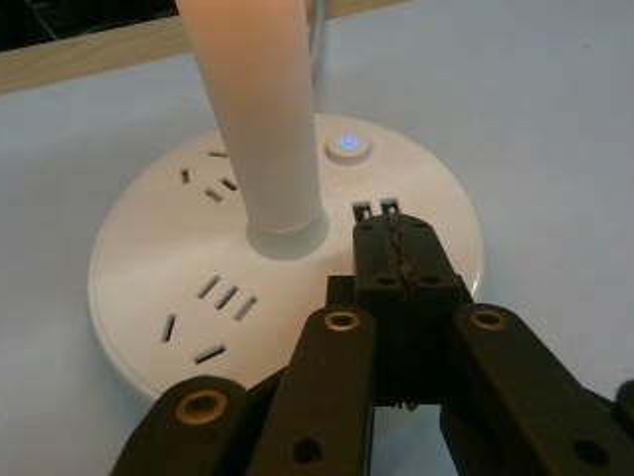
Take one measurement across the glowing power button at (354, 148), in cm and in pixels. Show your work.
Actual span ≈ 1.5 cm
Opposite edges: (325, 148), (371, 148)
Span in the image = 371 − 325 = 46 px
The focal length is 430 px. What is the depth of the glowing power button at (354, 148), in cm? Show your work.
Distance = focal length × actual span / span in the image = 430 × 1.5 / 46 = 14.0 cm
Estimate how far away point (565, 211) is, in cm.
16.9
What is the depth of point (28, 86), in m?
0.26
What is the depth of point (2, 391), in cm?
12.9
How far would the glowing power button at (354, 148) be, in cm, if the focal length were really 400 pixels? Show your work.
Distance = focal length × actual span / span in the image = 400 × 1.5 / 46 = 13.0 cm
